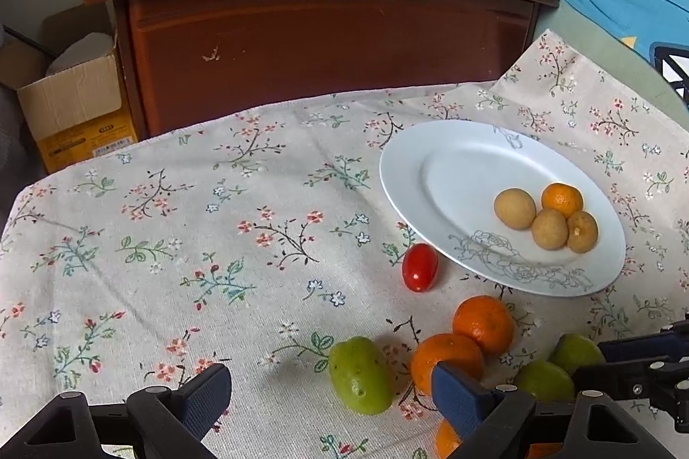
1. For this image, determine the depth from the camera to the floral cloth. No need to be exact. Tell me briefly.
I'd estimate 0.24 meters.
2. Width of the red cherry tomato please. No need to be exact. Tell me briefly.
roughly 0.02 meters
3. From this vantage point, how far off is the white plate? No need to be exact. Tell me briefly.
0.30 meters from the camera.
